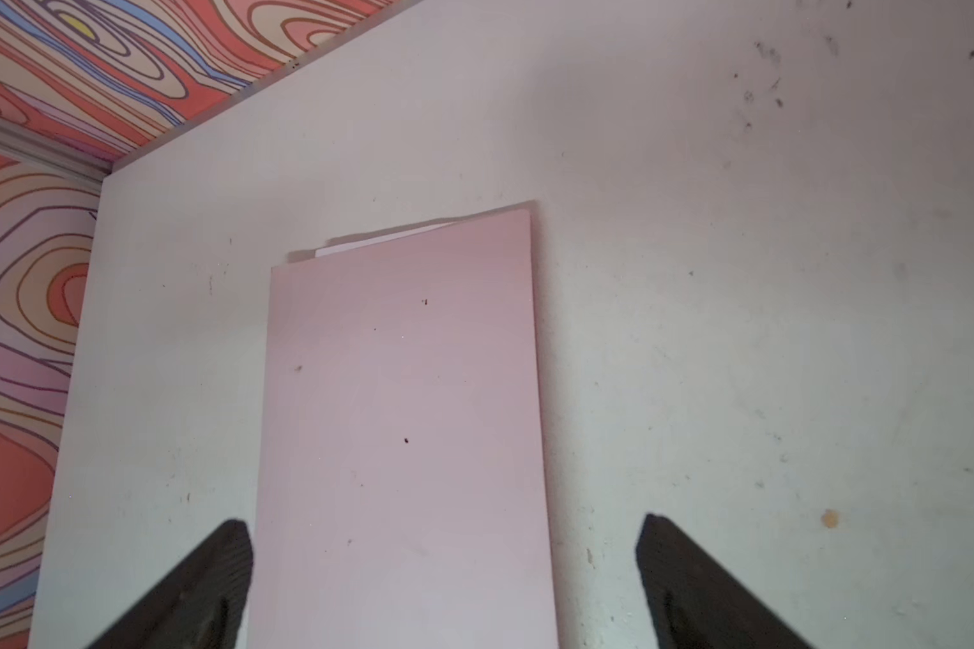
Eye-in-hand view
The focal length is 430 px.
Q: gripper has to go right for the shut folder? Yes or no?
A: No
Q: How far forward, along the gripper's axis, is the shut folder from the tips of the jaws?
A: About 16.8 cm.
